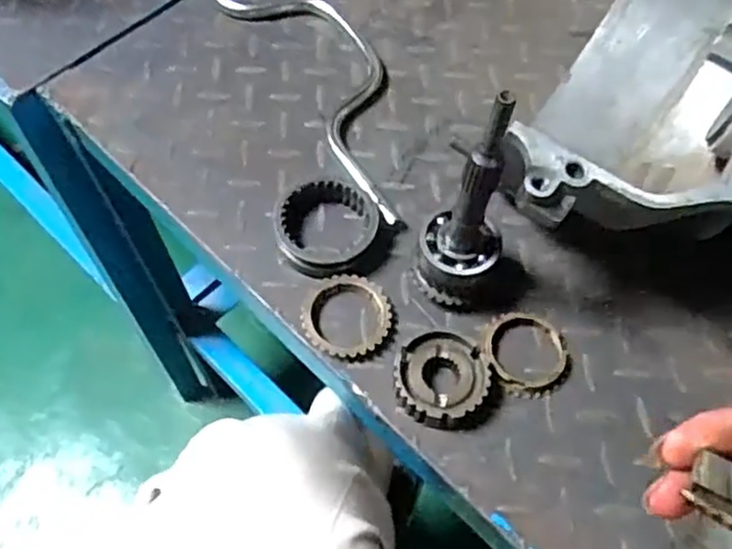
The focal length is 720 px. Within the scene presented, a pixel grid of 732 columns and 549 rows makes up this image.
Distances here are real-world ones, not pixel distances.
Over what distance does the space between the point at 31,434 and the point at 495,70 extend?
0.95 metres

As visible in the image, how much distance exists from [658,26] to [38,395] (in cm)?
102.6

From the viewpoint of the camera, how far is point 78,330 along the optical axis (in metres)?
1.12

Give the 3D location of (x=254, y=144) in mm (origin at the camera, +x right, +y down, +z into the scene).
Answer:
(-83, -97, 527)

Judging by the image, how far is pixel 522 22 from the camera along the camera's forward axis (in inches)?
23.41

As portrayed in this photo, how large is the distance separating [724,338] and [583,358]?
9.5 centimetres

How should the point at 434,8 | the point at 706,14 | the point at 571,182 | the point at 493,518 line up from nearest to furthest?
the point at 571,182
the point at 493,518
the point at 706,14
the point at 434,8

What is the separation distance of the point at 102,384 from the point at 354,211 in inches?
32.08

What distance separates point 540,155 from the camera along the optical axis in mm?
380

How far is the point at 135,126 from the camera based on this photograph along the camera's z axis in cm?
53.5

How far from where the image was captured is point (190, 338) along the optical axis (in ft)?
3.03

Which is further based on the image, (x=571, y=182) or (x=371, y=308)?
(x=371, y=308)

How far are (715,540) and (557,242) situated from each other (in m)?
0.28

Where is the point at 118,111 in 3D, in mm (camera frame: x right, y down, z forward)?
(-192, -127, 544)

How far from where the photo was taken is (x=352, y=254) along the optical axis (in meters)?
0.47

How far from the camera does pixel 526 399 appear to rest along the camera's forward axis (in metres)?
0.44

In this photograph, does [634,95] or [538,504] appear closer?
[538,504]

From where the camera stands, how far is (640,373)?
462mm

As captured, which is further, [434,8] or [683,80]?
[434,8]

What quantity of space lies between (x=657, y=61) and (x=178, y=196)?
370 millimetres

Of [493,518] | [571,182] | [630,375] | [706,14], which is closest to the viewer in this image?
[571,182]

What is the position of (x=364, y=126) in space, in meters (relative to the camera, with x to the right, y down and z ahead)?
(-0.001, -0.113, 0.541)

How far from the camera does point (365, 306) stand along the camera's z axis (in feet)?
1.54
